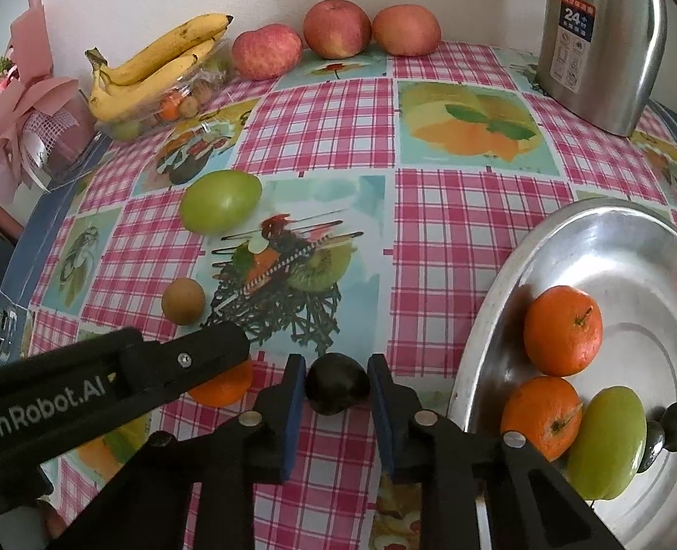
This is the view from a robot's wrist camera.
| farthest of pixel (328, 272) and pixel (179, 177) | Pixel (179, 177) |
| camera range to pixel (203, 152) | 23.3 centimeters |
| depth at pixel (249, 310) | 15.7 centimeters |
| pixel (487, 57) depth from viewpoint | 24.1 centimeters |
| closer to camera (pixel (381, 81) vs pixel (267, 77)) | Pixel (381, 81) |
| Distance (pixel (328, 272), pixel (487, 57)) | 31.7 centimeters |
